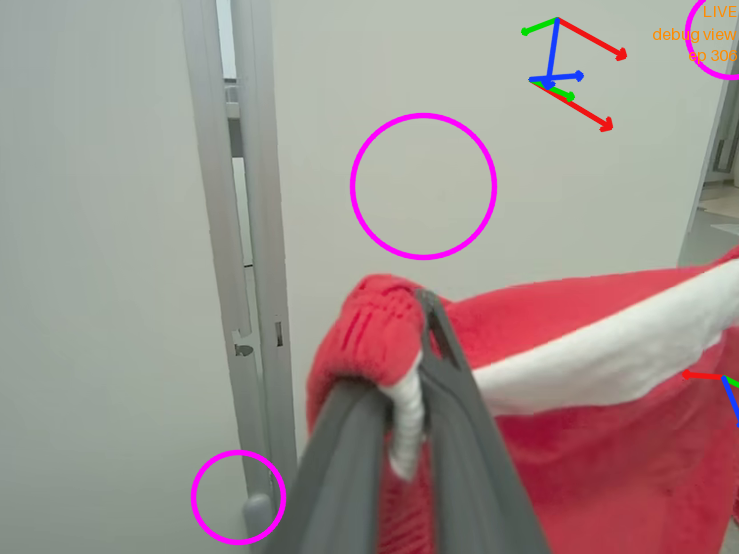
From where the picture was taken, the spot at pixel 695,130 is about 32.6 in away.
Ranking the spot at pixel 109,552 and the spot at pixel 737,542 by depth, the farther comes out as the spot at pixel 109,552.
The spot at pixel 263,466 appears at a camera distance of 23.7 in.
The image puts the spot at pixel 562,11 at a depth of 23.2 in.
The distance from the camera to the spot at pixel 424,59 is 20.5 in.
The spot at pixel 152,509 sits 21.4 in from the camera.
